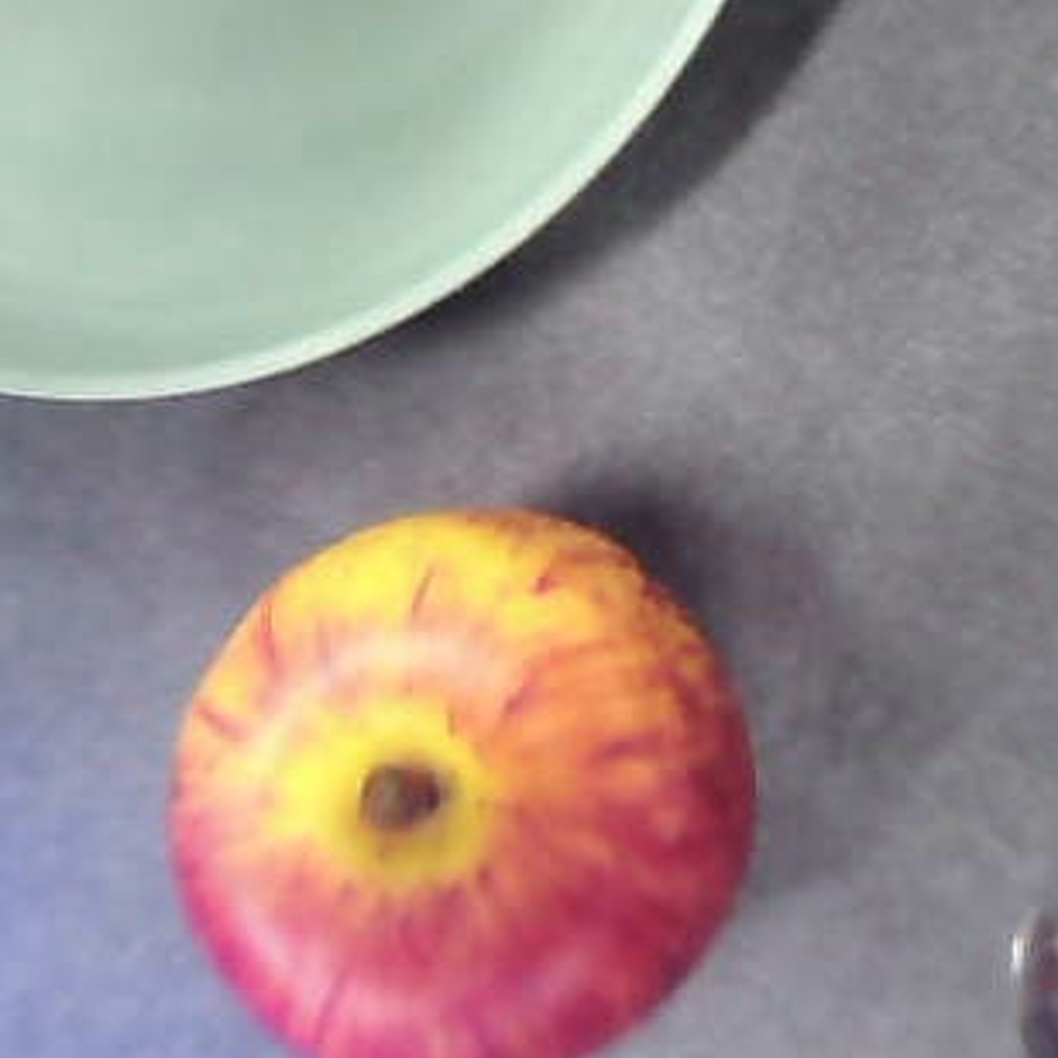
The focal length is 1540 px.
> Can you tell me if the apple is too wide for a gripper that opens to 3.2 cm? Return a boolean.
True
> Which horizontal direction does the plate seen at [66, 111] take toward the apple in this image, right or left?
Right
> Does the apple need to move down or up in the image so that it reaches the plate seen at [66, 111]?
Up
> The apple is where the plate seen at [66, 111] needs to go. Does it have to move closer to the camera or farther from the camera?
Closer
